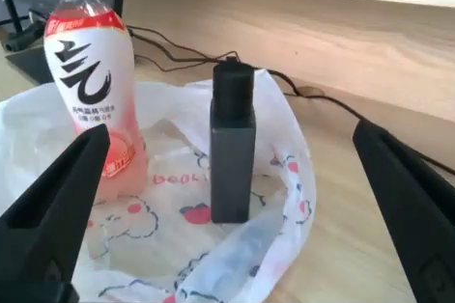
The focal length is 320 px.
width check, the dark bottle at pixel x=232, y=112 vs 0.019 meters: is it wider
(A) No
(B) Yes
(B)
